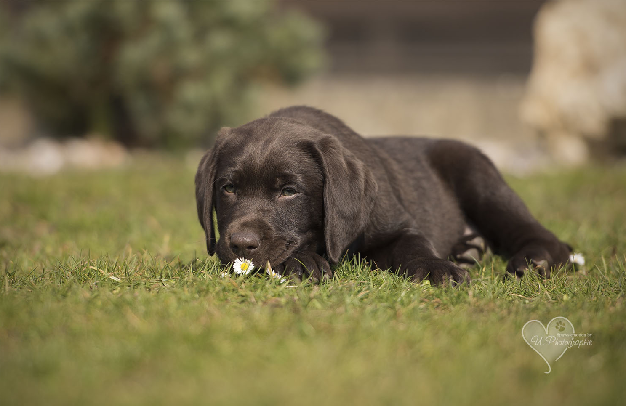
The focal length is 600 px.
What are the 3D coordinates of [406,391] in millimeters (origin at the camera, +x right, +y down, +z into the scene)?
(291, 583, 1848)

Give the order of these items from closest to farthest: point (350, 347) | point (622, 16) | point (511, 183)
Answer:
1. point (350, 347)
2. point (511, 183)
3. point (622, 16)

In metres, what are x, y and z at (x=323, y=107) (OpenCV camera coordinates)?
(0.25, -2.16, 13.42)

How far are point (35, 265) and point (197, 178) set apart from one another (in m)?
1.14

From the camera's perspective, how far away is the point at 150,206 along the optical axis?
641cm

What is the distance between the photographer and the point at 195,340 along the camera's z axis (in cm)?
215

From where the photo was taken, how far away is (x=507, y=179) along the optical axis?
720 centimetres

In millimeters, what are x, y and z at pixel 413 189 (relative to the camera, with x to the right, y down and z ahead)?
(679, -88, 4043)

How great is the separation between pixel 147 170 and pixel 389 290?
5992 millimetres

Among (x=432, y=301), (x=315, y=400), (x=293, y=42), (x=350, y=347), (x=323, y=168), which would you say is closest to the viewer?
(x=315, y=400)

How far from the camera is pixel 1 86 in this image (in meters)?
10.3

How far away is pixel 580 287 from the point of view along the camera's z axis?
3.01m

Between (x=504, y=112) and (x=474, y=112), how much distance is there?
68 centimetres

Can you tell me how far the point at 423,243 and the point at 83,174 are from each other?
5.64 meters

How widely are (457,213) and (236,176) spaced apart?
1825 mm

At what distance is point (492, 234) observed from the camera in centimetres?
424

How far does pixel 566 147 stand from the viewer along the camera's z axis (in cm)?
1005

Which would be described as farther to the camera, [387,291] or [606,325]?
[387,291]

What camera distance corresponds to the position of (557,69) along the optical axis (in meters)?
9.94

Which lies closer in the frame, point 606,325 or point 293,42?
point 606,325

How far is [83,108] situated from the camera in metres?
10.9

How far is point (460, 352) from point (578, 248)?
2540 mm
